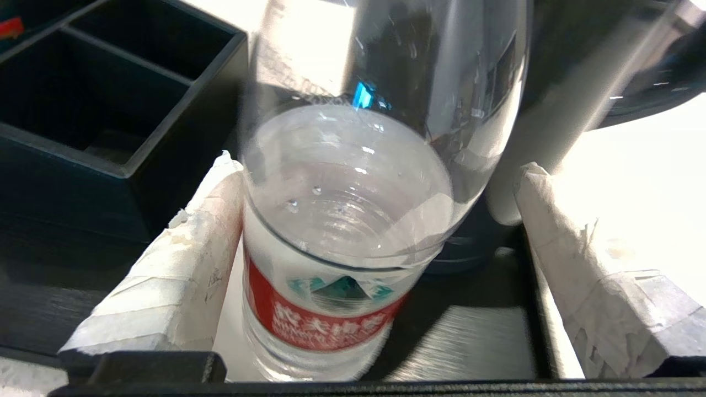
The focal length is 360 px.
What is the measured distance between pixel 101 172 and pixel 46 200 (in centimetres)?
4.4

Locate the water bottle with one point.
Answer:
(353, 220)

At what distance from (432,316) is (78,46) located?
0.257 meters

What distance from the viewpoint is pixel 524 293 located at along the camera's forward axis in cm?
22.0

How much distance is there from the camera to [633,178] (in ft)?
1.070

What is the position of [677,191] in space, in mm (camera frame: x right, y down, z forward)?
(297, -8, 321)

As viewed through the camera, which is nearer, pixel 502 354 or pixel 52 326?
pixel 52 326

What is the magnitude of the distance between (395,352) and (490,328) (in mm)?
60

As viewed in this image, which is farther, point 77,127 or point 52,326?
point 77,127

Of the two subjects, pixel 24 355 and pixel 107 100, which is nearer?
pixel 24 355

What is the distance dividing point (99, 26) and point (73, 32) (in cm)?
2.9

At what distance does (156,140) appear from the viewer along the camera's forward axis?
7.19 inches

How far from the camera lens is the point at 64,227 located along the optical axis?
0.619ft

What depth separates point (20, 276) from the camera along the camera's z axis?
0.170 meters

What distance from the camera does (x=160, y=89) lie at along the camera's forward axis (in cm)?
21.6

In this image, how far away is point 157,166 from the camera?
0.187 metres

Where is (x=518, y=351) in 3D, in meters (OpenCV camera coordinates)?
(0.092, 0.084, 0.196)

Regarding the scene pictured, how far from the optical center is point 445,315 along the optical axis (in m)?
0.205
